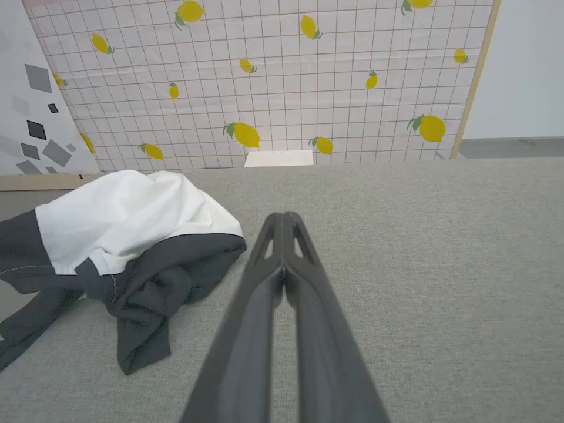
Taking the spot at pixel <17, 246> as the closer one, how much farther is the spot at pixel <383, 205>? Answer in a sentence.
The difference in camera distance, the spot at pixel <383, 205> minus the spot at pixel <17, 246>, is 0.132m.
Taking the spot at pixel <269, 170> as the closer one, how much farther is the spot at pixel <70, 51>? Answer in a sentence.
The difference in camera distance, the spot at pixel <70, 51> minus the spot at pixel <269, 170>, is 0.325m.
Taking the spot at pixel <178, 398> as the closer one, how much farther is the spot at pixel <6, 372>? Answer in a sentence.
The difference in camera distance, the spot at pixel <6, 372> minus the spot at pixel <178, 398>, is 0.032m.
What's the distance from my viewpoint to the spot at pixel <133, 288>? Answer in a sentence.
The camera's distance to the spot at pixel <133, 288> comes out to 0.230m.
how far apart the spot at pixel <383, 205> and the spot at pixel <178, 398>
Answer in a sentence.
The estimated distance from the spot at pixel <178, 398> to the spot at pixel <383, 205> is 0.283m.
How far from the spot at pixel <269, 170> is the spot at pixel <133, 288>? Answer in a sentence.
From the spot at pixel <133, 288> to the spot at pixel <269, 170> it is 0.284m.
Estimate the distance that separates the spot at pixel <6, 372> and the spot at pixel <70, 51>. Answer in a sentence.
Measured point to point, the spot at pixel <6, 372> and the spot at pixel <70, 51> are 0.907m apart.
